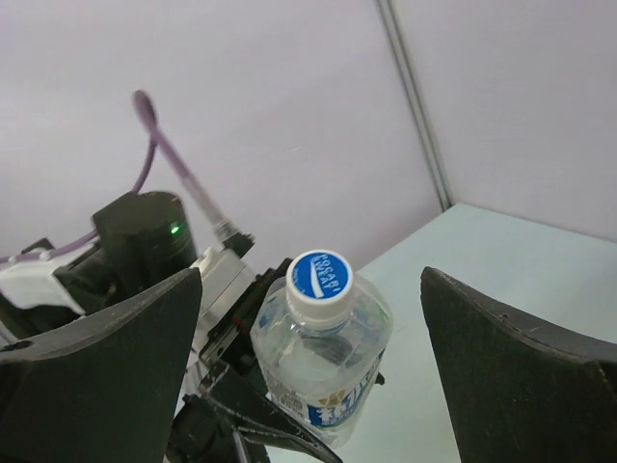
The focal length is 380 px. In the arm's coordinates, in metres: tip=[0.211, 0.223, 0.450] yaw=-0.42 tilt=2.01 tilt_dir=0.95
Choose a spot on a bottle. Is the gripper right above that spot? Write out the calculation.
Bottle: pixel (322, 328)
Going straight down, the gripper lands at: (324, 306)
Offset right in the picture ≈ -0.008 m
Offset up in the picture ≈ 0.010 m, after correcting for the viewing angle (in raw pixels, the point is below the landing spot)
Picture right, in the arm's axes = (cos(yaw), sin(yaw)) = (cos(-0.42), sin(-0.42)) = (0.913, -0.408)
Picture up, in the arm's axes = (-sin(yaw), cos(yaw)) = (0.408, 0.913)
Move = offset right × picture right + offset up × picture up = -0.008 × (0.913, -0.408) + 0.010 × (0.408, 0.913) = (-0.003, 0.012) m
Goal = tip + move = (0.211, 0.223) + (-0.003, 0.012) = (0.208, 0.235) m
Length of the move = √((-0.003)² + 0.012²) = 0.012 m
Lined up (within 0.02 m)? 0.012 < 0.02, so yes
